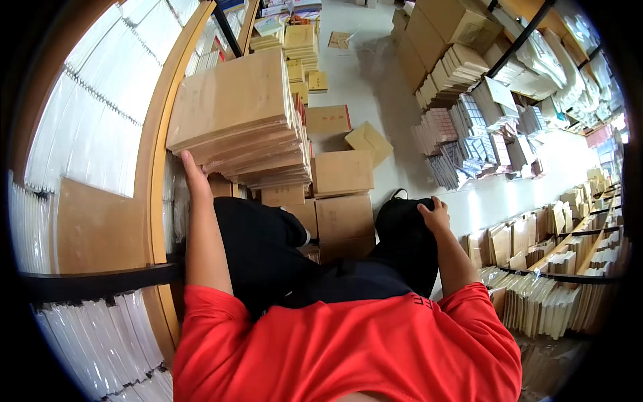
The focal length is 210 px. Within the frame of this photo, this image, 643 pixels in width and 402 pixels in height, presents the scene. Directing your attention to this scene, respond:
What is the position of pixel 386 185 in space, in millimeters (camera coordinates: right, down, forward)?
(362, -27, 1159)

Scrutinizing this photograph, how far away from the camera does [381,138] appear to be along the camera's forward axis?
1.170 metres

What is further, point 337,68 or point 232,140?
point 337,68

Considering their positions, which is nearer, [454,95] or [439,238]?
[439,238]

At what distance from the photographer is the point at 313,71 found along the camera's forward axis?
4.245 ft

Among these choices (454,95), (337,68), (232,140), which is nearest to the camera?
(232,140)

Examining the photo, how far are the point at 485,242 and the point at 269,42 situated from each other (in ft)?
5.945

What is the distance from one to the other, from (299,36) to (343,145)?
799 millimetres

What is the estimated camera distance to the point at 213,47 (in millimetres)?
628

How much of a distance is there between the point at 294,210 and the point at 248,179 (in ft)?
0.925

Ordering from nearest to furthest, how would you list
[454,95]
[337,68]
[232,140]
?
1. [232,140]
2. [454,95]
3. [337,68]

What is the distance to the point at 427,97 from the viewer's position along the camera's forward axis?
1.131 metres

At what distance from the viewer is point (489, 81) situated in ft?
2.447

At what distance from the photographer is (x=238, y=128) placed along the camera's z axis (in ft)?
1.104

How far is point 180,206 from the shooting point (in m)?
0.471

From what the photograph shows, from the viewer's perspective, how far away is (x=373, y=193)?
3.734 ft

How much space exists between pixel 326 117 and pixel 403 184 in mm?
603

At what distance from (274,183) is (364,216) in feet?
1.410

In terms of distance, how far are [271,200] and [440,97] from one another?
1158 mm

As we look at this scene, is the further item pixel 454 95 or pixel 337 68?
pixel 337 68

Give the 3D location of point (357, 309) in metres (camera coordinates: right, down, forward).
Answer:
(0.053, 0.188, 0.282)

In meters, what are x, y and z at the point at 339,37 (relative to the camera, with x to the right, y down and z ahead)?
(0.136, -1.299, 1.400)

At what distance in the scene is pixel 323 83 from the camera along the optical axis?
4.230ft
